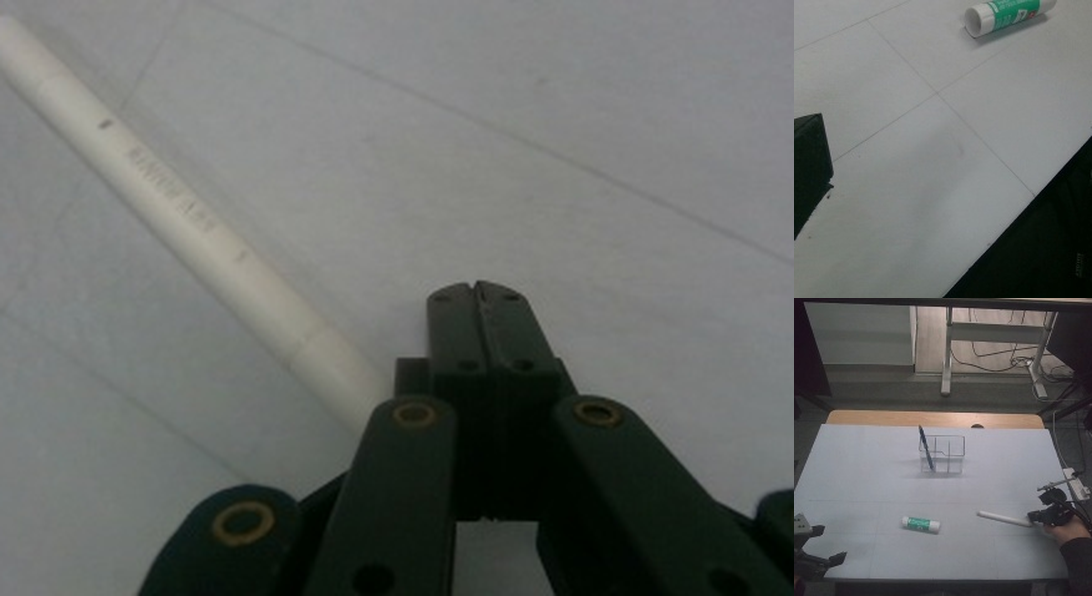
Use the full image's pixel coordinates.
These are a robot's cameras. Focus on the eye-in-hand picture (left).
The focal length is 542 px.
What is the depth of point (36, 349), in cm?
13.2
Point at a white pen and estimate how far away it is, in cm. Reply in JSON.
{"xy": [172, 212], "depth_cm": 13.1}
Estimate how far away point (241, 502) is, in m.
0.058
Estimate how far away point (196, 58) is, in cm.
13.5
